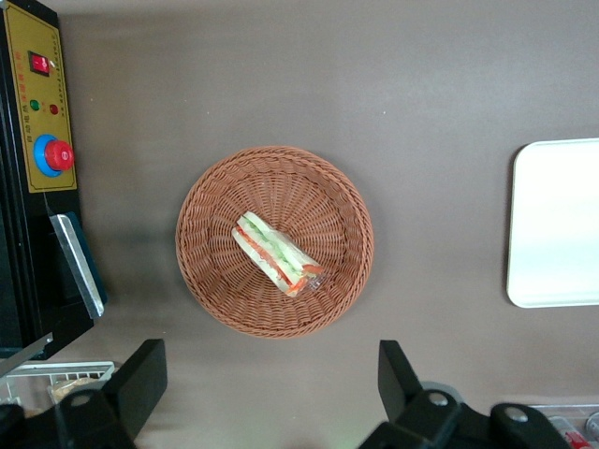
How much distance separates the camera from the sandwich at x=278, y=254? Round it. From the viewpoint of this photo, the sandwich at x=278, y=254 is 49 centimeters away.
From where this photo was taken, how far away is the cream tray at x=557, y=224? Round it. The cream tray at x=557, y=224 lies at roughly 57 centimeters from the camera.
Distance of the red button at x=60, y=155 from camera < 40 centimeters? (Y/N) N.
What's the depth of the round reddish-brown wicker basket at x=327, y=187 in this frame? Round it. Looking through the camera, the round reddish-brown wicker basket at x=327, y=187 is about 54 centimeters away.
